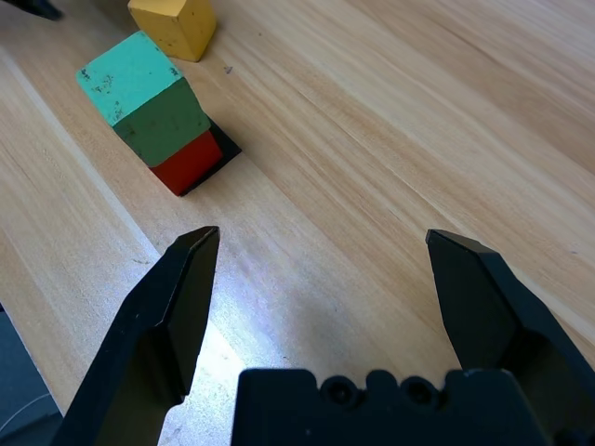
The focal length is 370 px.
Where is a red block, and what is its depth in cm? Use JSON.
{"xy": [180, 171], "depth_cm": 21.3}
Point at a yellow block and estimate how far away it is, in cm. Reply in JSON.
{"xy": [180, 25], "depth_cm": 23.6}
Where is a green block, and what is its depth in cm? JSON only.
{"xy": [139, 92], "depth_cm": 16.1}
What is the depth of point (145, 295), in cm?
8.6
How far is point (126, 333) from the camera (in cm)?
7.6
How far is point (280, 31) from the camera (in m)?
0.27
